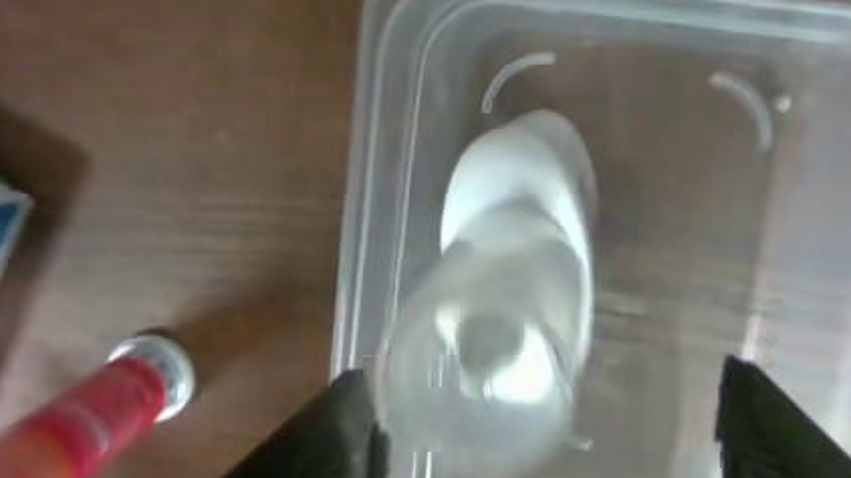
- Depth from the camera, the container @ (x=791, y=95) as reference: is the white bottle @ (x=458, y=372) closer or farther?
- Closer
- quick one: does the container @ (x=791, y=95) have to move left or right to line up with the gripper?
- Left
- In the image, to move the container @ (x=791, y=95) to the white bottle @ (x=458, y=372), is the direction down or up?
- Down
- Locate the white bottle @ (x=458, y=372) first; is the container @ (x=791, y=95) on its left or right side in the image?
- Right
